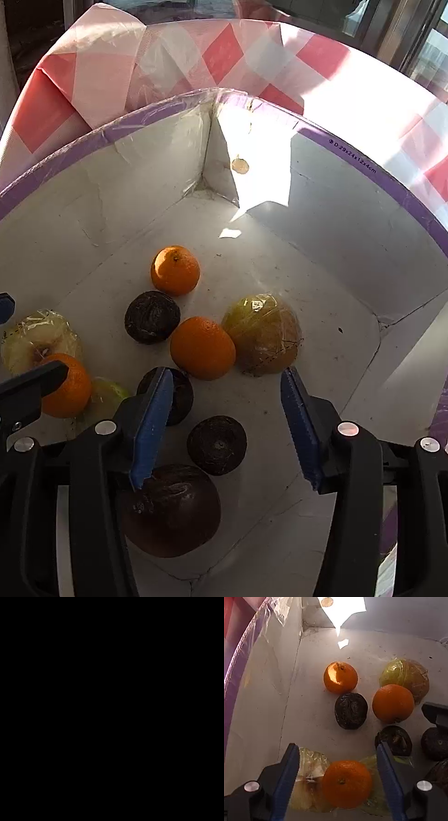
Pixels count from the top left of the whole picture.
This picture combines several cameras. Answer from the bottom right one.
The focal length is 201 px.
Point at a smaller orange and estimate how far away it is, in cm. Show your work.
Location: (340, 677)
Endpoints: (323, 678), (358, 678)
Apparent size = 358 - 323 = 35 px
Physical size ~ 4.1 cm
Depth = focal length * physical size / apparent size = 201 * 4.1 / 35 = 23.5 cm
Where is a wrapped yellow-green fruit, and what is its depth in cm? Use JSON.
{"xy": [405, 679], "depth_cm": 22.4}
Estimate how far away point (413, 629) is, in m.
0.289
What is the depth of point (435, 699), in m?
0.249
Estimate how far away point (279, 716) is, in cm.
21.1
